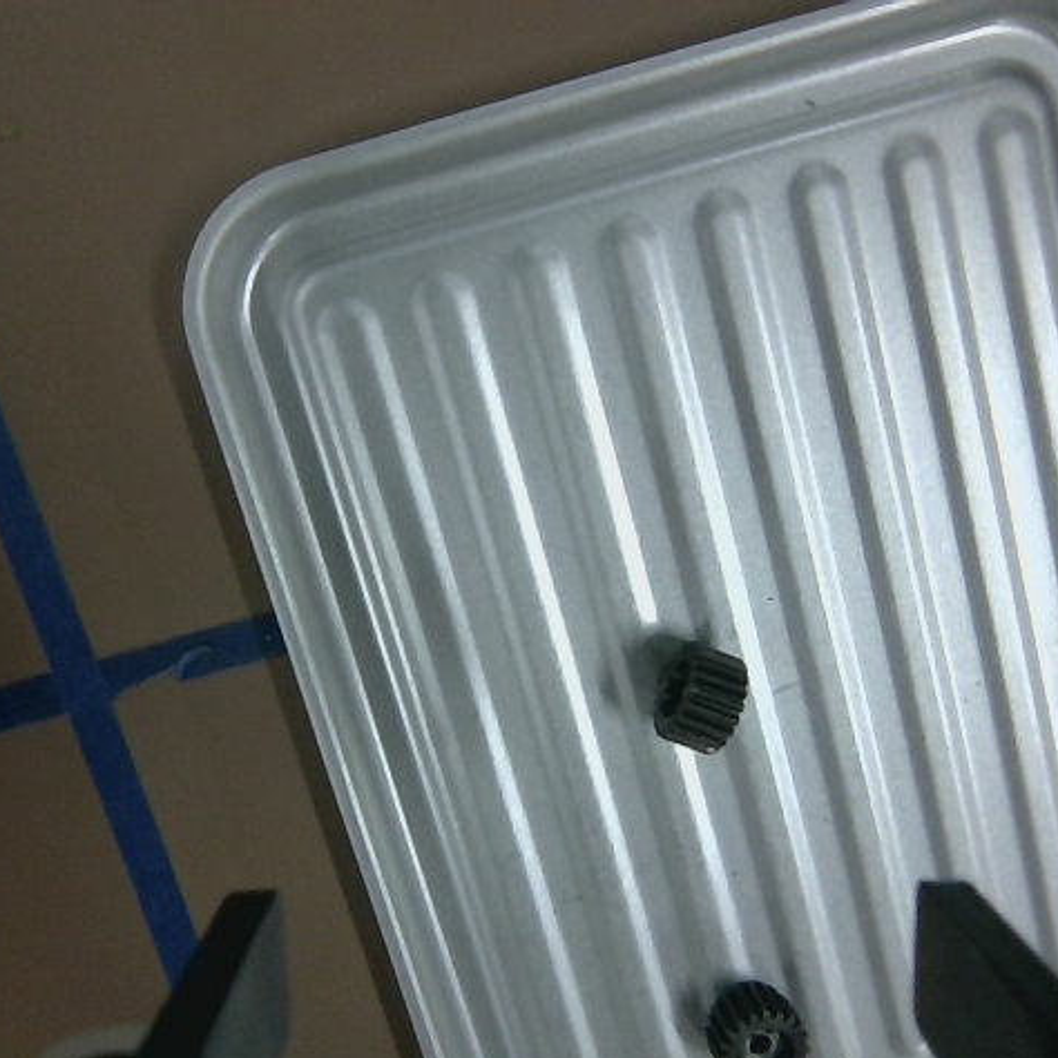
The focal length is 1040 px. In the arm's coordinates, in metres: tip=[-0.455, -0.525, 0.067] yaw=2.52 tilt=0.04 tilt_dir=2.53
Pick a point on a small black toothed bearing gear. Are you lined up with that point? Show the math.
Small black toothed bearing gear: at (757, 1032)
Where the gripper would land: (556, 755)
Gap right in the picture ≈ 0.044 m
Gap up in the picture ≈ -0.065 m
Picture right, in the arm's axes = (cos(yaw), sin(yaw)) = (cos(2.52), sin(2.52)) = (-0.813, 0.582)
Picture up, in the arm's axes = (-sin(yaw), cos(yaw)) = (-0.582, -0.813)
Move = gap right × picture right + gap up × picture up = 0.044 × (-0.813, 0.582) + (-0.065) × (-0.582, -0.813) = (0.002, 0.078) m
Target = tip + move = (-0.455, -0.525) + (0.002, 0.078) = (-0.453, -0.447) m
Distance to move = √(0.002² + 0.078²) = 0.078 m
Lined up (within 0.02 m)? 0.078 ≥ 0.02, so no
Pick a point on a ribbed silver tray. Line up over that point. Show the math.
Ribbed silver tray: at (786, 344)
Where the gripper would land: (556, 755)
Gap right in the picture ≈ 0.051 m
Gap up in the picture ≈ 0.089 m
Picture right, in the arm's axes = (cos(yaw), sin(yaw)) = (cos(2.52), sin(2.52)) = (-0.813, 0.582)
Picture up, in the arm's axes = (-sin(yaw), cos(yaw)) = (-0.582, -0.813)
Move = gap right × picture right + gap up × picture up = 0.051 × (-0.813, 0.582) + 0.089 × (-0.582, -0.813) = (-0.093, -0.043) m
Target = tip + move = (-0.455, -0.525) + (-0.093, -0.043) = (-0.548, -0.568) m
Distance to move = √((-0.093)² + (-0.043)²) = 0.102 m
Lined up before moving (within 0.02 m)? 0.102 ≥ 0.02, so no
